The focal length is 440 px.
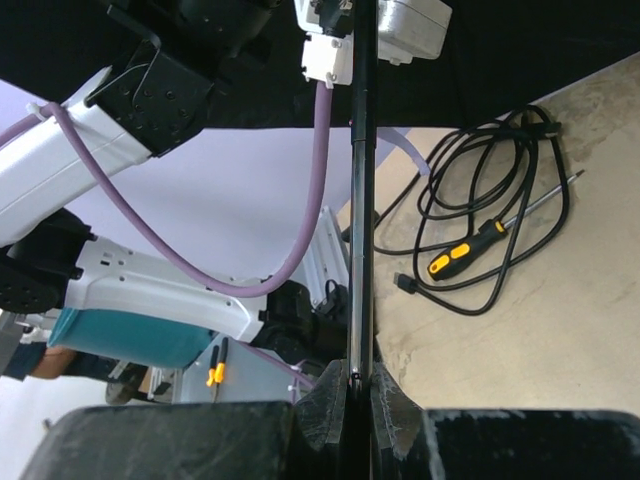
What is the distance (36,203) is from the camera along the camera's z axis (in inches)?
14.61

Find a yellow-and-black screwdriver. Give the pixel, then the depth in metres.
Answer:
[466, 248], 0.475 metres

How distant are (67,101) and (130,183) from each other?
1.407ft

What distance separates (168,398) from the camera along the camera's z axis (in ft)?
4.191

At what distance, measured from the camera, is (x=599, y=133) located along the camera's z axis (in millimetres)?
420

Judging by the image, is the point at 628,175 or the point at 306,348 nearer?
the point at 628,175

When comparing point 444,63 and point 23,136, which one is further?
point 444,63

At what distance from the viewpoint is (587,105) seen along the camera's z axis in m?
0.447

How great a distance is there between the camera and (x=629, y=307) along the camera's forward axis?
1.086 feet

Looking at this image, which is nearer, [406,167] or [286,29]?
[286,29]

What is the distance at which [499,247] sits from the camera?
463 millimetres

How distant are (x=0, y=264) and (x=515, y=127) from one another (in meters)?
0.543

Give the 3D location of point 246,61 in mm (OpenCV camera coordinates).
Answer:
(-49, -121, 303)

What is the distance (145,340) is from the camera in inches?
36.15

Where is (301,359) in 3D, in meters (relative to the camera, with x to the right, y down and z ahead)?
(-0.022, 0.150, 0.548)

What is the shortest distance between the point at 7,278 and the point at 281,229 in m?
0.473

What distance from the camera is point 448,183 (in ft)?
1.897

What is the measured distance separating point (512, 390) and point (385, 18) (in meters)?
0.348
